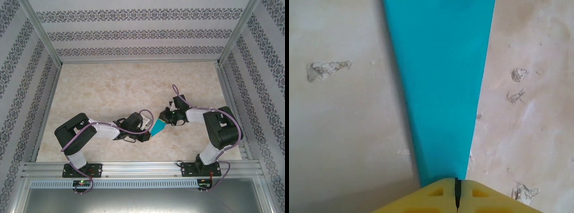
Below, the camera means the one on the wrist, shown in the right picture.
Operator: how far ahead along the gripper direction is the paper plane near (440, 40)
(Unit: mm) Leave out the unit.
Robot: 26
